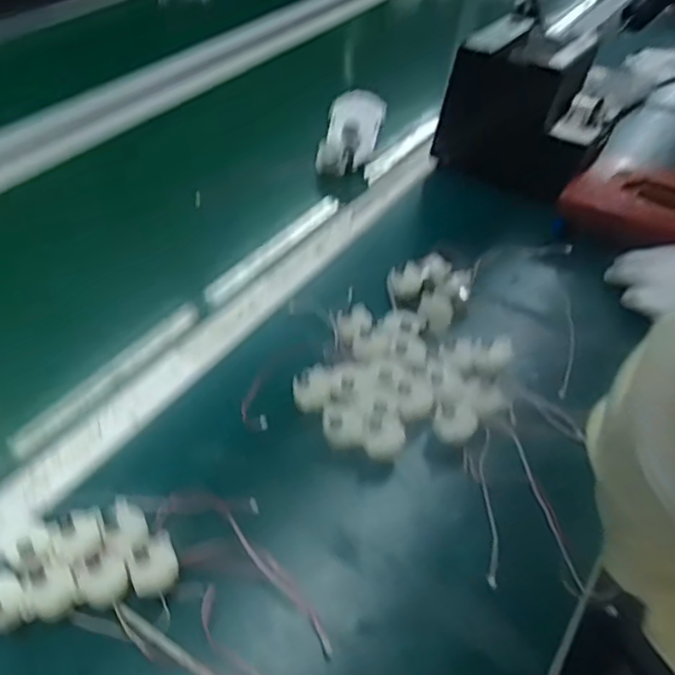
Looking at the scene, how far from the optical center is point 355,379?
1.712 feet

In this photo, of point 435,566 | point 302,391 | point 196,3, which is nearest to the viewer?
point 435,566

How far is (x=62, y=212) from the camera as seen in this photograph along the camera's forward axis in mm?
877

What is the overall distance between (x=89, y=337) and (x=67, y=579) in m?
0.61

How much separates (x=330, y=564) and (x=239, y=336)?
0.814 feet

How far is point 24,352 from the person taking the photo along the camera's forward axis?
0.86 m

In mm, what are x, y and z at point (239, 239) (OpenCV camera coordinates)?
(-145, -136, 893)

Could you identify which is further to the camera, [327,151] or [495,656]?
[327,151]

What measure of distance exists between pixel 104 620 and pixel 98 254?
2.155ft

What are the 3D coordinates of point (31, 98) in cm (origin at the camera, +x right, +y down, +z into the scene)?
(-70.6, -54.6, 139.7)

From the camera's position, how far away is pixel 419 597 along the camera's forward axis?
411 mm

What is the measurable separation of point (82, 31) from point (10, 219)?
0.80 m

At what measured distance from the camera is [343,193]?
0.88 m

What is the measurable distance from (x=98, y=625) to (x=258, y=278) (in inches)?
16.07

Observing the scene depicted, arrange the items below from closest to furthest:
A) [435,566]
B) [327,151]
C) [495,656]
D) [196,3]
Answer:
1. [495,656]
2. [435,566]
3. [327,151]
4. [196,3]

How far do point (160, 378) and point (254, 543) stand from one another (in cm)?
19.3

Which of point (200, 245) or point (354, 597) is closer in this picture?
point (354, 597)

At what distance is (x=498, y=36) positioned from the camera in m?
0.77

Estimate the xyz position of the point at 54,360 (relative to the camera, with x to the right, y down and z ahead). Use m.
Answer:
(-0.433, 0.032, 0.882)

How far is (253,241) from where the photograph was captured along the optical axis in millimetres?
890

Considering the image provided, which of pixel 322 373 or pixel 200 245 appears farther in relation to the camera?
pixel 200 245

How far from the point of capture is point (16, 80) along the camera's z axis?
1351 mm

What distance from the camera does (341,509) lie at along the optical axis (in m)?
0.46
